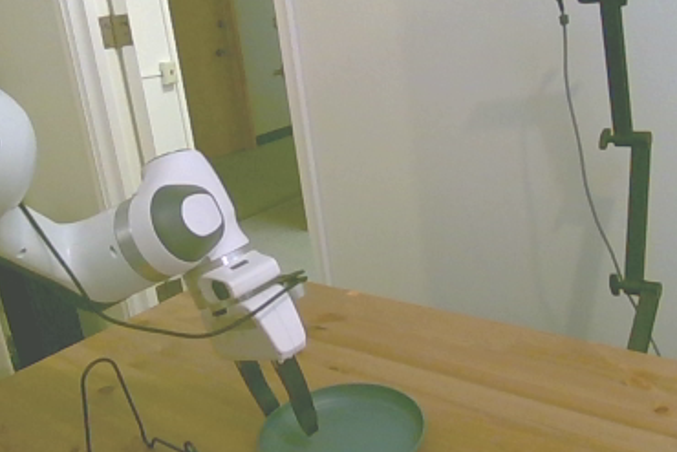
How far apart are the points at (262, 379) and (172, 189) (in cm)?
28.7
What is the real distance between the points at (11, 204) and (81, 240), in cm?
17.1
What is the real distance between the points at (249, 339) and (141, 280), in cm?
14.5
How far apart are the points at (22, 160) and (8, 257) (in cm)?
15.7
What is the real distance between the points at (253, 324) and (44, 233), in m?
0.236
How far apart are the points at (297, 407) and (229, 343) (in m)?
0.123
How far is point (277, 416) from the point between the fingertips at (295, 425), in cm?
4.1
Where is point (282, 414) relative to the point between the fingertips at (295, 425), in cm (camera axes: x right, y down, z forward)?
-1.8, -0.1, 3.7
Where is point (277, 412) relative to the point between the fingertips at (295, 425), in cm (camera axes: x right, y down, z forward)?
-2.5, -0.4, 3.4
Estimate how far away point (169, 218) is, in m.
0.711
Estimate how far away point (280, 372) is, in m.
0.793
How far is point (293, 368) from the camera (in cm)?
79.8
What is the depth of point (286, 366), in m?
0.793
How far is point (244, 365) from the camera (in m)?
0.876
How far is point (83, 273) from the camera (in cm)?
73.6
